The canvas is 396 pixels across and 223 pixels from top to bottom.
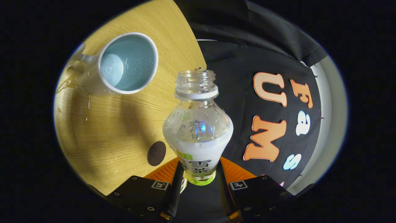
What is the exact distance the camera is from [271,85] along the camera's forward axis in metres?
0.633

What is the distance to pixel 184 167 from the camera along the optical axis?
0.106 m

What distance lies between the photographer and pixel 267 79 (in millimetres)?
644

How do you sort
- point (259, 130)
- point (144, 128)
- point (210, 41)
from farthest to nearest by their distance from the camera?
point (210, 41) > point (259, 130) > point (144, 128)

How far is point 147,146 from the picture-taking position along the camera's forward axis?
24.6cm

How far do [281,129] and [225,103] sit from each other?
0.497 m

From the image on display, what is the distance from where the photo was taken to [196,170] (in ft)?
0.320

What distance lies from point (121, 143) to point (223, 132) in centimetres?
21.1

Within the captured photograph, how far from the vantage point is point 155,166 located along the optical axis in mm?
277

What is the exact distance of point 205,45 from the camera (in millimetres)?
753

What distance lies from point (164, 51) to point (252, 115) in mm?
662

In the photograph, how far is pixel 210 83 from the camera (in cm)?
6.9

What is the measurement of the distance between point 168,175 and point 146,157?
0.204 m

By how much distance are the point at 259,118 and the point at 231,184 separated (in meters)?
0.681

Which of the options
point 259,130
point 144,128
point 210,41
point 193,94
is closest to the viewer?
point 193,94

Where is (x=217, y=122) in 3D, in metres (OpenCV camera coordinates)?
(0.013, 0.006, 0.076)

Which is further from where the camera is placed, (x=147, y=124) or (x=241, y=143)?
(x=241, y=143)

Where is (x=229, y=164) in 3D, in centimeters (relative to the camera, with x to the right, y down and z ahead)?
(3.6, 7.1, 11.2)

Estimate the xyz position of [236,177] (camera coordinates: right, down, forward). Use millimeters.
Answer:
(37, 73, 81)

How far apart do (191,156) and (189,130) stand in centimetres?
2.7

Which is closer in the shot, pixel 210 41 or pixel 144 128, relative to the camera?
pixel 144 128

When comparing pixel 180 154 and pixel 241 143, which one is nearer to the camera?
pixel 180 154

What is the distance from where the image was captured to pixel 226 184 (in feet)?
0.229
